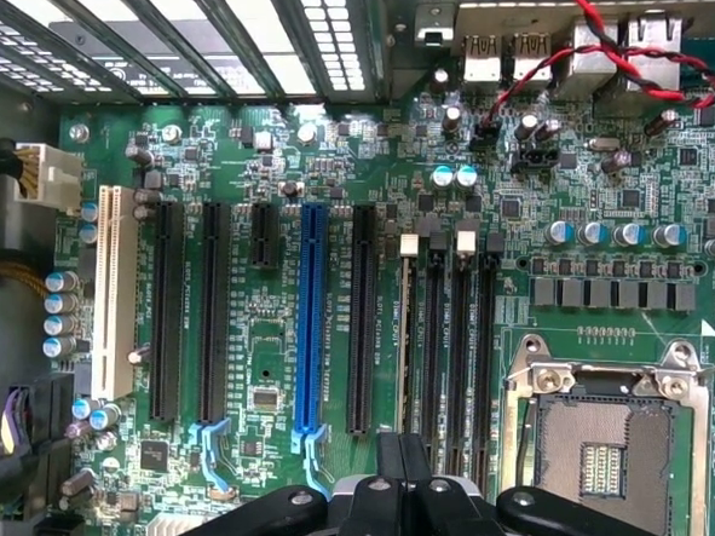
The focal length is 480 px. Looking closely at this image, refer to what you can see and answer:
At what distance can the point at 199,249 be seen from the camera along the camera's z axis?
20.2 centimetres

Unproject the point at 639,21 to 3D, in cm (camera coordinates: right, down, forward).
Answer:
(9.3, -8.2, 15.5)

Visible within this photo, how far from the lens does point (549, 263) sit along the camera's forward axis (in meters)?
0.187

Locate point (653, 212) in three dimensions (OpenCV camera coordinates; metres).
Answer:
(0.116, -0.022, 0.183)

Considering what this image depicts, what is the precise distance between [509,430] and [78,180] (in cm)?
20.6

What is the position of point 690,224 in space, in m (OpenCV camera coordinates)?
(0.129, -0.017, 0.182)

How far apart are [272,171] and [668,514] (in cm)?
20.6

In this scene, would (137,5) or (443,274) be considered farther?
(443,274)

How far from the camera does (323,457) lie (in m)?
0.195

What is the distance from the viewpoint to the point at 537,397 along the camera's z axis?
0.608 feet

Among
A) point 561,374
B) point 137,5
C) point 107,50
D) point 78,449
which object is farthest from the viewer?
point 78,449

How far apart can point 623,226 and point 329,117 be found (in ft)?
0.403

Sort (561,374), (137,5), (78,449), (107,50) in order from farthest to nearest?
(78,449), (561,374), (107,50), (137,5)

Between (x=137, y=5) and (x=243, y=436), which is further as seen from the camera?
(x=243, y=436)

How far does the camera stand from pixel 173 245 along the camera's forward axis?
0.197m

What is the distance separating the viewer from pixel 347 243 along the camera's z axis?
195 mm

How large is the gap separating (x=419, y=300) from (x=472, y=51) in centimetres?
9.6

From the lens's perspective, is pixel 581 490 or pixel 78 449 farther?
pixel 78 449

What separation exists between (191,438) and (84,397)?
0.057 meters

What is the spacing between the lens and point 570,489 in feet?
0.601

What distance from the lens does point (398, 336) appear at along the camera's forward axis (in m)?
0.191

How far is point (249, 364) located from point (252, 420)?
23mm

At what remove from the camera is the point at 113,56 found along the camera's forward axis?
0.166 m
